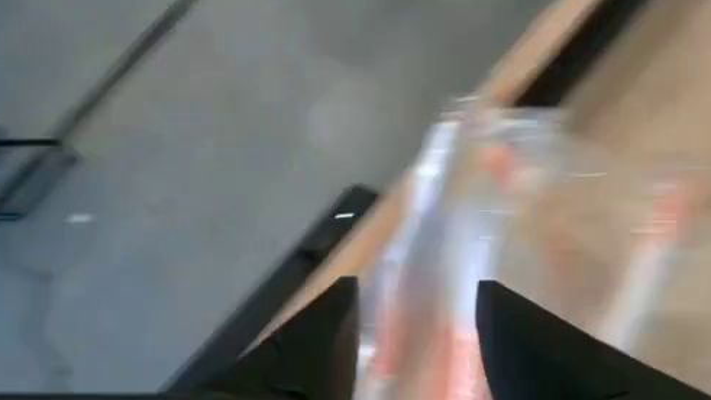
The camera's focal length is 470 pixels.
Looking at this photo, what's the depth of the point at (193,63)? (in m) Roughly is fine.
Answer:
Roughly 1.49 m
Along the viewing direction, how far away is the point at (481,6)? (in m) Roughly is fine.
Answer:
Roughly 1.29 m
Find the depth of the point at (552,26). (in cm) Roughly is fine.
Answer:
Roughly 27 cm
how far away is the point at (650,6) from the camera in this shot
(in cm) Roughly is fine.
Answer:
Roughly 27 cm
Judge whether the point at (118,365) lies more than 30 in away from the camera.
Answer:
Yes
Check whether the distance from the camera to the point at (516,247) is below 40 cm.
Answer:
Yes
